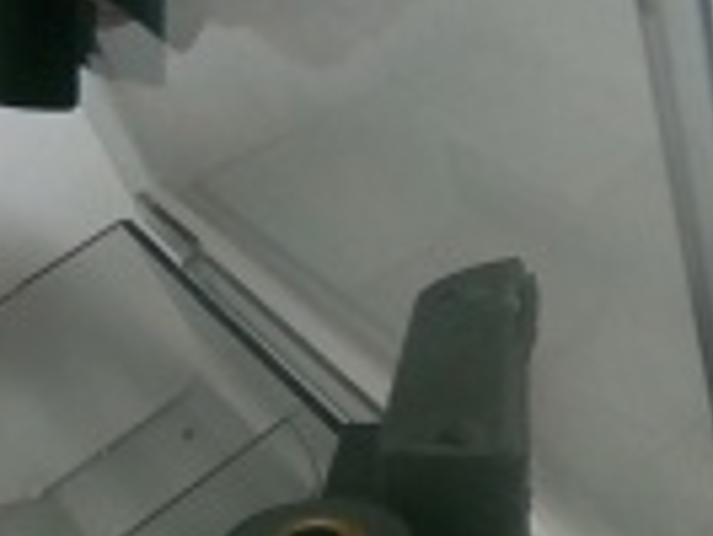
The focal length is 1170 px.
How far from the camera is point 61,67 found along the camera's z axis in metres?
0.207

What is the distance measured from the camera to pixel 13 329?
0.812ft

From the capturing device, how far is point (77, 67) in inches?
8.27

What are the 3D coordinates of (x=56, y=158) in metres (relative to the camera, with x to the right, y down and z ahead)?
(-0.090, -0.033, 0.390)

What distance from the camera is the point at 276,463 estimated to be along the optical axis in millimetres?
244

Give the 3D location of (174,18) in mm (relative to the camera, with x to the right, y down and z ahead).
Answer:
(-26, -37, 187)

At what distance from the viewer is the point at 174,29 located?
18.9 centimetres

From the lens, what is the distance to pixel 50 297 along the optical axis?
0.817 feet

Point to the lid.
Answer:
(426, 50)

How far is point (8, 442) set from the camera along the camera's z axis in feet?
0.846

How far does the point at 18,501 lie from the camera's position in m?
0.266
